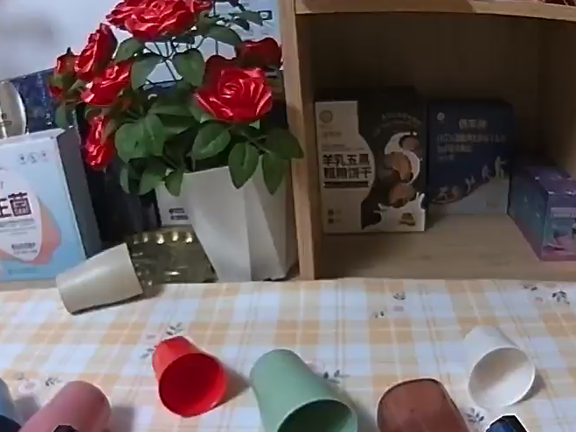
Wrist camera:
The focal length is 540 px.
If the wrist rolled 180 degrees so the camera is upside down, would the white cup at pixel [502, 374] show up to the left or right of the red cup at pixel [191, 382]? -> left
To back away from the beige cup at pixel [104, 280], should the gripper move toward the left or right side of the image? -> right
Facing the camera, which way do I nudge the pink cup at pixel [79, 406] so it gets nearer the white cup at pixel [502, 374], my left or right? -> left
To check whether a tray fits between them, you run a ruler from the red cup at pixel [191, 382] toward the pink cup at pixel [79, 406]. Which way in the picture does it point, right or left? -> left
